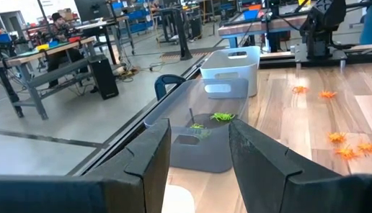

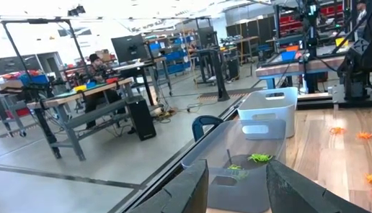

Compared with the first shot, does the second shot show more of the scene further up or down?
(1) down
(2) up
2

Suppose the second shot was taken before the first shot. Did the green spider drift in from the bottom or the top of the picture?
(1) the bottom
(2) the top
1

